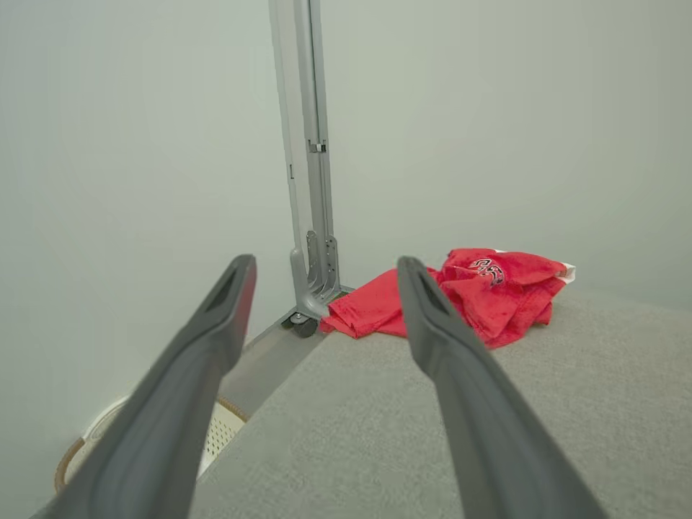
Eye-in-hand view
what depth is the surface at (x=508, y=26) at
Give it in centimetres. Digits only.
63
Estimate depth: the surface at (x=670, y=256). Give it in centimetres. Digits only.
65
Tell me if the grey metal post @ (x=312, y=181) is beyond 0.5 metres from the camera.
yes
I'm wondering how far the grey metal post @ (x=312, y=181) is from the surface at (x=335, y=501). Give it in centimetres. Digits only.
80
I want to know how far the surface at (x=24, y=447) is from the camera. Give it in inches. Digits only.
19
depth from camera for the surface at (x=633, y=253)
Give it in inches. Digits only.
27
